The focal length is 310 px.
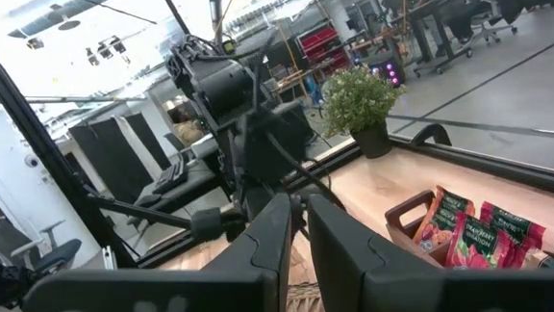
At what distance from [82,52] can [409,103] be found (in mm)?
3946

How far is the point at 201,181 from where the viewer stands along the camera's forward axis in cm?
117.2

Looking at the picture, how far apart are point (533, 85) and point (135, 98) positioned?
164.79 inches

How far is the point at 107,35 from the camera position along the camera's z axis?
3.711 metres

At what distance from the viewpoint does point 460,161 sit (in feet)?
1.814

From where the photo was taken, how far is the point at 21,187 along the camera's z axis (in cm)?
335.6

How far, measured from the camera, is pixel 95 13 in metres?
3.639

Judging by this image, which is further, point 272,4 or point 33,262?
point 272,4

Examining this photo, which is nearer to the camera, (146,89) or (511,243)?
(511,243)

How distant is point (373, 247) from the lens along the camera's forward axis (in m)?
0.068

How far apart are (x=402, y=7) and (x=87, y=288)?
4725mm

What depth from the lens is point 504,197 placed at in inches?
16.97

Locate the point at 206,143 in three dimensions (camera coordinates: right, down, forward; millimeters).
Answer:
(-295, -50, 1294)

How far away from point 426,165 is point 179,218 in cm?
56.8

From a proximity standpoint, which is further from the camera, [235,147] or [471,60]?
[471,60]

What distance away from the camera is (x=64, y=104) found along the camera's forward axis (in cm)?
370.2

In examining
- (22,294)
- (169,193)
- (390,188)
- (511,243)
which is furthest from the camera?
(169,193)

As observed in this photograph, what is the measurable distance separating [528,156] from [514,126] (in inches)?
18.38

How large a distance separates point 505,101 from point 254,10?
9.754 feet

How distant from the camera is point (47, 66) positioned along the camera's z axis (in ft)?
11.769

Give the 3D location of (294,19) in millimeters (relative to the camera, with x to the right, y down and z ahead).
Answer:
(231, -1784, 4065)

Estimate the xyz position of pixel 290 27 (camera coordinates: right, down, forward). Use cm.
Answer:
(18.1, -168.8, 408.0)

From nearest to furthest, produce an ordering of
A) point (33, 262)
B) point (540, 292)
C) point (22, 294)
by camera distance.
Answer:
point (540, 292)
point (22, 294)
point (33, 262)
